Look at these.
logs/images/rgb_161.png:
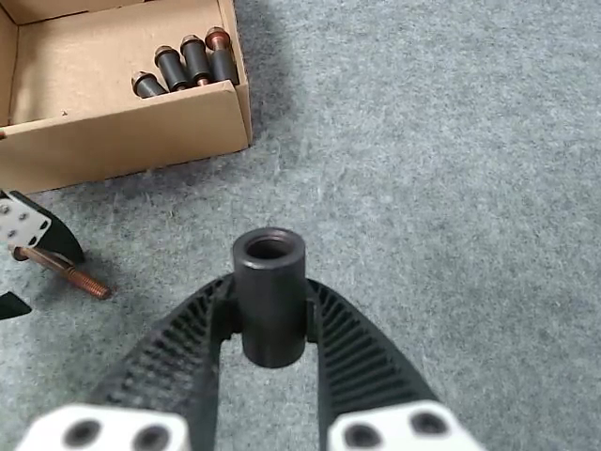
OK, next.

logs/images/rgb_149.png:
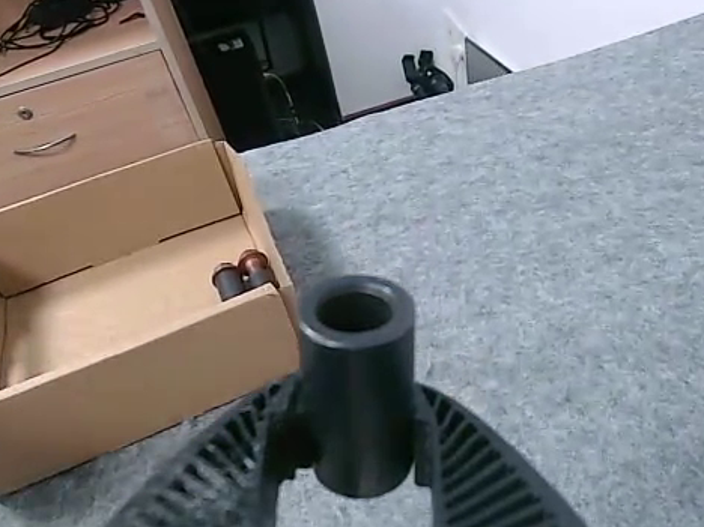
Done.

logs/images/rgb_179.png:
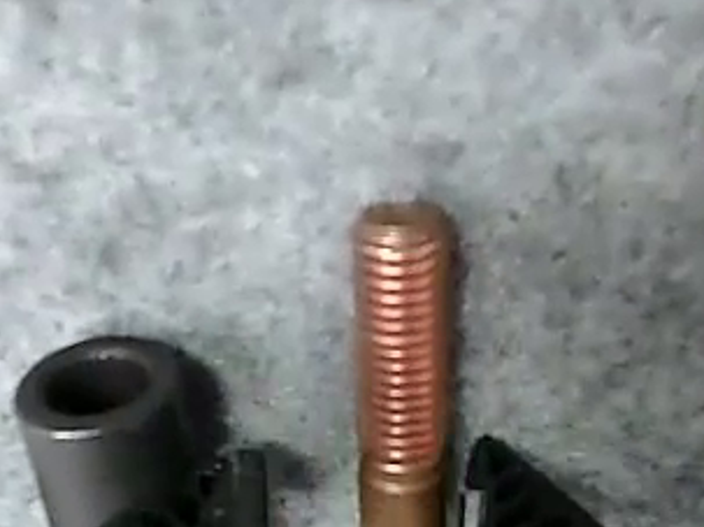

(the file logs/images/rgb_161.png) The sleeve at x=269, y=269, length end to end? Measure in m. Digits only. 0.042
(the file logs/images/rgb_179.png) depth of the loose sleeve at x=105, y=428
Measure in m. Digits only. 0.112
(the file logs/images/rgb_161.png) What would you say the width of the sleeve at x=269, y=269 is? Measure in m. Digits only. 0.020
